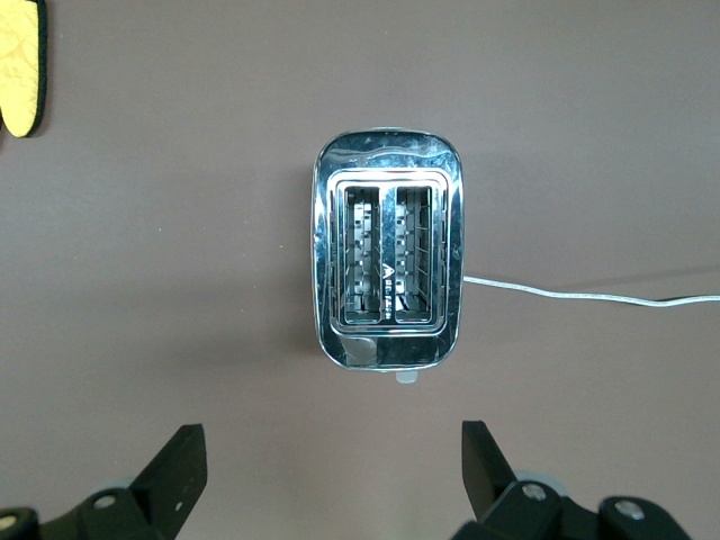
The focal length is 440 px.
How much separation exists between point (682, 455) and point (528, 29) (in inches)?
26.62

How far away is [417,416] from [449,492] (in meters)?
0.135

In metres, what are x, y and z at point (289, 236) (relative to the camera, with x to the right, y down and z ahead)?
(-0.103, -0.050, 0.619)

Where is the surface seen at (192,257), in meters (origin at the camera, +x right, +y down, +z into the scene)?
(-0.242, -0.021, 0.619)

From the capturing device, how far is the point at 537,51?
0.592 metres

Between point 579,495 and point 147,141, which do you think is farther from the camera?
point 579,495

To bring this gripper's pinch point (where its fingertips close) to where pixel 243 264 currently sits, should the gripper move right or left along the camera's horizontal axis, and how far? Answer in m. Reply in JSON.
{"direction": "left", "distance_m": 0.159}

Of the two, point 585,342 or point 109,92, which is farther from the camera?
point 585,342

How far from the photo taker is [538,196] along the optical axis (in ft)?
2.019

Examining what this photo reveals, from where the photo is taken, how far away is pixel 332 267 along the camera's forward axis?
1.457 ft

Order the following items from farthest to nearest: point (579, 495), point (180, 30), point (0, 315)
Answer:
point (579, 495), point (0, 315), point (180, 30)

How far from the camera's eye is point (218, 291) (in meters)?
0.626

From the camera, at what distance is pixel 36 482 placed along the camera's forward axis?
66.2 cm

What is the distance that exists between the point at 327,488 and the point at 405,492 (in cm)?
12.1

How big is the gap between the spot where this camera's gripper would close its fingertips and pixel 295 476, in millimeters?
572

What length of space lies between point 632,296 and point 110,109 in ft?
2.590

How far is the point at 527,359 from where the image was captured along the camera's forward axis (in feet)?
2.120

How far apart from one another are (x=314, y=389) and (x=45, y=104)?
0.548 m

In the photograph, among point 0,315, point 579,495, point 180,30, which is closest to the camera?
point 180,30

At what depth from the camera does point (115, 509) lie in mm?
102

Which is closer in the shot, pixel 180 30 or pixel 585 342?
pixel 180 30

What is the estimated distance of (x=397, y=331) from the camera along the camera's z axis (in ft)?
1.490

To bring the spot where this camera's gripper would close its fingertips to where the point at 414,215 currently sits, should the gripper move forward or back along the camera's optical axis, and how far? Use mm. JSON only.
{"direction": "forward", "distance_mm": 366}

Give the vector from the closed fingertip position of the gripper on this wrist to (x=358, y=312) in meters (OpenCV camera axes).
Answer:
(0.006, -0.015, 0.322)

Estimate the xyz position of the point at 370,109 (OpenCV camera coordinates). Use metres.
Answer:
(0.011, -0.223, 0.599)

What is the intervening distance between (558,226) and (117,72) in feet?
2.134

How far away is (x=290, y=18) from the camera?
22.98 inches
